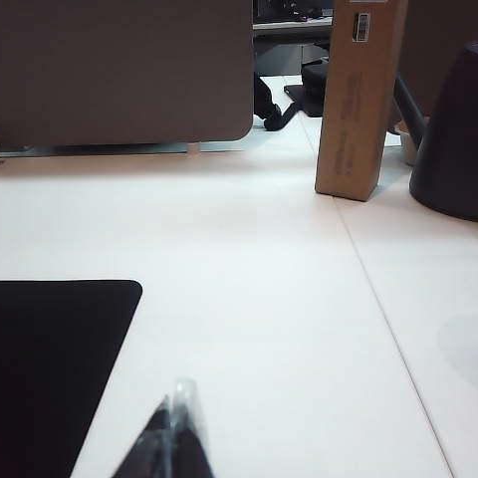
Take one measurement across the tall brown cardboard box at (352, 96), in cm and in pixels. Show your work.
Real size: about 7.3 cm
Opposite edges: (326, 93), (391, 101)
Size in pixels = sqrt((391 - 326)^2 + (101 - 93)^2) = 65 px
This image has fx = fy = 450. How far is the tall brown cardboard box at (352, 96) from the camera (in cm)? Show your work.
Depth = focal length * real size / size in pixels = 450 * 7.3 / 65 = 50.5 cm
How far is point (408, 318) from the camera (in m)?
0.362
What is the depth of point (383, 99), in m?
0.504
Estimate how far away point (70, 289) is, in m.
0.417
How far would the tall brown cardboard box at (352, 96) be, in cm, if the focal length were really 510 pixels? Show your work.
Depth = focal length * real size / size in pixels = 510 * 7.3 / 65 = 57.3 cm
